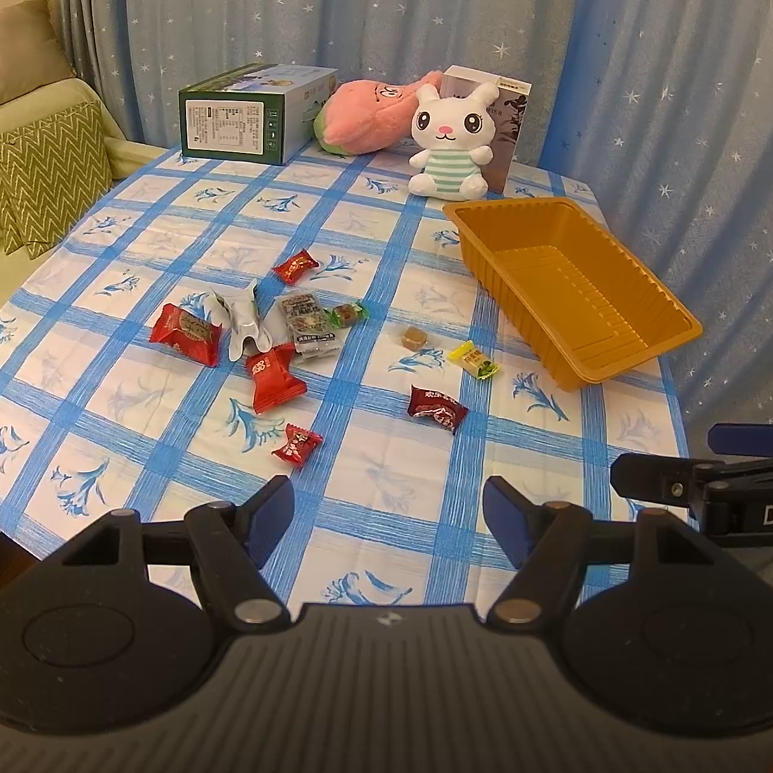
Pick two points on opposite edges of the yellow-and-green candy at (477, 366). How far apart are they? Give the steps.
True size ≈ 4.5 cm
Endpoints: (456, 348), (491, 378)
Apparent size = √((491 - 456)² + (378 - 348)²) = 46 px
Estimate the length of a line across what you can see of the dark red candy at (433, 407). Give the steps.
True size ≈ 5.0 cm
Endpoints: (409, 398), (463, 418)
Apparent size = √((463 - 409)² + (418 - 398)²) = 58 px
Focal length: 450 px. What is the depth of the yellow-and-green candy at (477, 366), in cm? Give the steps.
Distance from the camera = focal length × true size / apparent size = 450 × 4.5 / 46 = 44.0 cm
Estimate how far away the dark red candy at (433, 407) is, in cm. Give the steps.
Distance from the camera = focal length × true size / apparent size = 450 × 5.0 / 58 = 38.8 cm
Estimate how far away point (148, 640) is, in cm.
4.8
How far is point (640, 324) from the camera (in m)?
0.480
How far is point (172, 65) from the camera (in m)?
0.985
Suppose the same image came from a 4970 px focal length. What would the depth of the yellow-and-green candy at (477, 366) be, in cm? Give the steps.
Distance from the camera = focal length × true size / apparent size = 4970 × 4.5 / 46 = 486.2 cm
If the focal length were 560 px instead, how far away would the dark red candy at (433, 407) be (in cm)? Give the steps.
Distance from the camera = focal length × true size / apparent size = 560 × 5.0 / 58 = 48.3 cm
